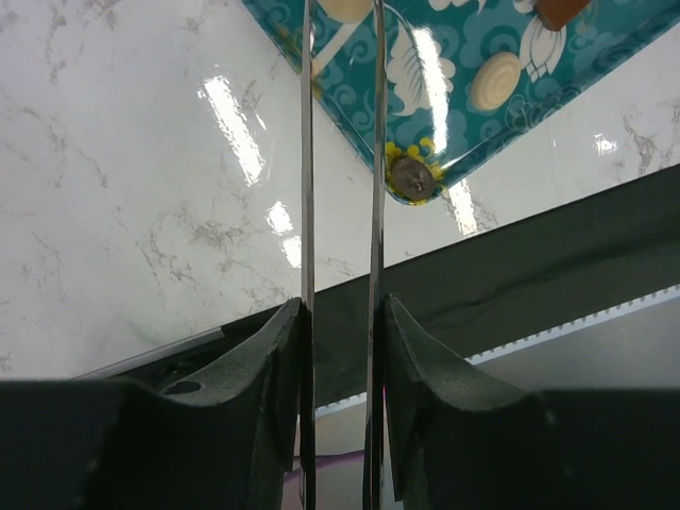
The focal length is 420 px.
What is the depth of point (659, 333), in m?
0.39
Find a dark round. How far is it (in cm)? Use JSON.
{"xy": [411, 180], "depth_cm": 28.8}
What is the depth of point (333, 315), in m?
0.35
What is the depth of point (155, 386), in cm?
34.6
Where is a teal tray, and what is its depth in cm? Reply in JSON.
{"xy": [440, 39], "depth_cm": 26.6}
